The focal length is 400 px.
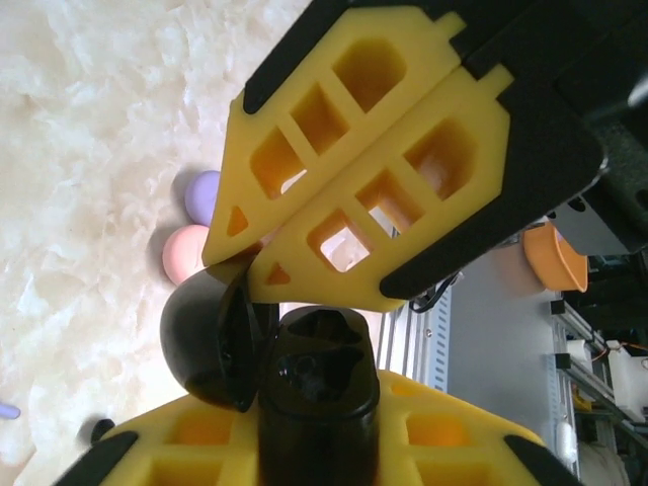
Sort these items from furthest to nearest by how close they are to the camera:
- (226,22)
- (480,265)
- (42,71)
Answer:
(480,265)
(226,22)
(42,71)

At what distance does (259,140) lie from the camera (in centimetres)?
7.6

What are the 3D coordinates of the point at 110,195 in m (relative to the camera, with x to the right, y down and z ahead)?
(-0.141, -0.034, 0.270)

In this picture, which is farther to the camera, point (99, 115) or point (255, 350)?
point (99, 115)

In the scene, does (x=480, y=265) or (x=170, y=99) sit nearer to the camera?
(x=170, y=99)

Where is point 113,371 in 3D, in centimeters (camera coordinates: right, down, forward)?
(-12.7, 7.8, 24.6)

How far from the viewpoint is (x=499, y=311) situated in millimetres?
640

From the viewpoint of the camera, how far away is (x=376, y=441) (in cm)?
6.3

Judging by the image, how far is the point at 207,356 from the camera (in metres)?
0.063

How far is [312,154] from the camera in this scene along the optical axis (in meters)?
0.072

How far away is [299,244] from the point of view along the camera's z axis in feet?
0.252

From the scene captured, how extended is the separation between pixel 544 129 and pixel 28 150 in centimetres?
28.4

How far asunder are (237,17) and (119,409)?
364 mm

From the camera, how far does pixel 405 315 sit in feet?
1.528

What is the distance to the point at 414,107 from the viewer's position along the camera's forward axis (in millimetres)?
65

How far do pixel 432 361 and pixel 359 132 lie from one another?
1.518 ft

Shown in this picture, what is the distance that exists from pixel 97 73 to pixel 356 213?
29.4cm

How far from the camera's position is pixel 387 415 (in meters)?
0.068

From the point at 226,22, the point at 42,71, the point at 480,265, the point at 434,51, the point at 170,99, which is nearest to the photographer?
the point at 434,51

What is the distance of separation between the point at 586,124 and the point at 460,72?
19 millimetres

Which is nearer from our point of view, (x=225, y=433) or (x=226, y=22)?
(x=225, y=433)

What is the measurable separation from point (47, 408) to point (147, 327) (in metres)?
0.069

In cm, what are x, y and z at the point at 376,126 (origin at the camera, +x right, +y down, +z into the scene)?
(1.0, -2.0, 6.7)
